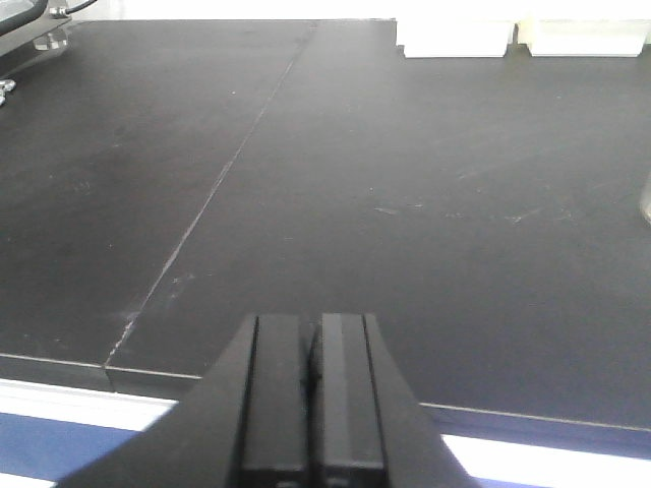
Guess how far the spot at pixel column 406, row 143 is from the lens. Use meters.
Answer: Roughly 0.467 m from the viewpoint.
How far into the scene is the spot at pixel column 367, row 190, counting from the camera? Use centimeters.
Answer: Looks like 40.2 cm.
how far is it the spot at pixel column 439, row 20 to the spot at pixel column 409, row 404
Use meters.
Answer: 0.655 m or so.
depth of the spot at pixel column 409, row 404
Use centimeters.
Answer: Roughly 8.2 cm from the viewpoint.
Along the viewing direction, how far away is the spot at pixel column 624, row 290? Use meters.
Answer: The depth is 0.300 m.
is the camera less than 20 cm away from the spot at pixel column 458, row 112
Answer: no
